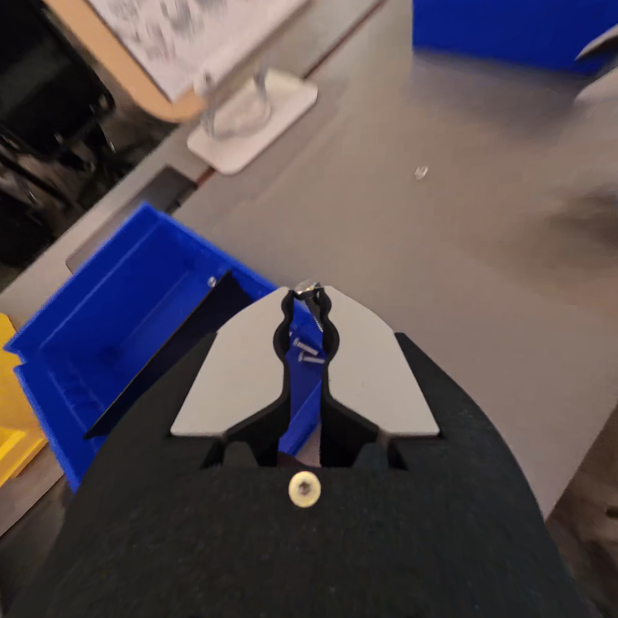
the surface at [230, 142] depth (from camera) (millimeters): 465
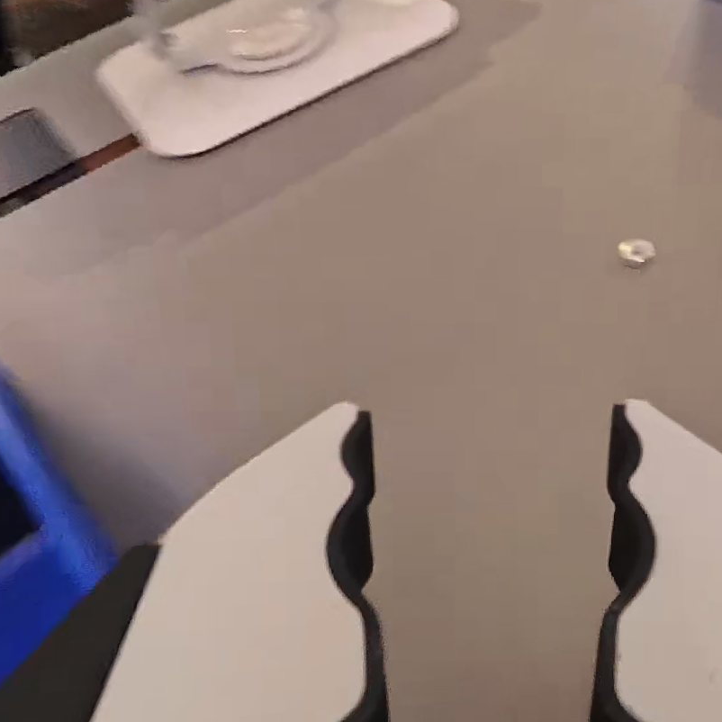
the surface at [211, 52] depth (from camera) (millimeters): 569
